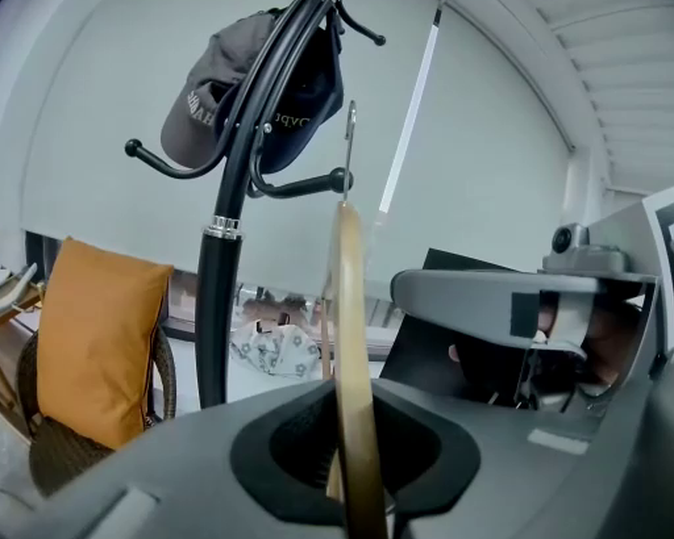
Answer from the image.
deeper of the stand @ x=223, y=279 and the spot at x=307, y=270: The spot at x=307, y=270.
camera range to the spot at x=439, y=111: 69.0 cm.
